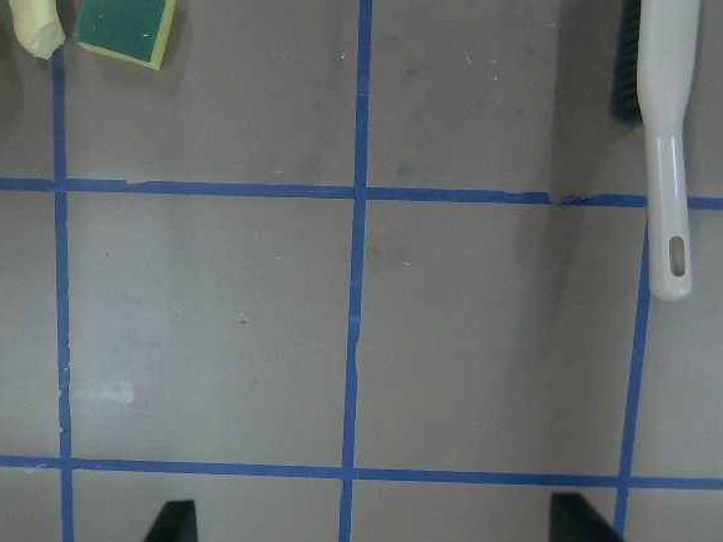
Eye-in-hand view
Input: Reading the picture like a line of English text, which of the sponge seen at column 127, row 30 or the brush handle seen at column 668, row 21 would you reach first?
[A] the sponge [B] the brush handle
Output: [A]
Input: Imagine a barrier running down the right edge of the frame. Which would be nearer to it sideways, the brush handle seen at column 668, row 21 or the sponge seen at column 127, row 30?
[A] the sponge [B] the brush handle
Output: [B]
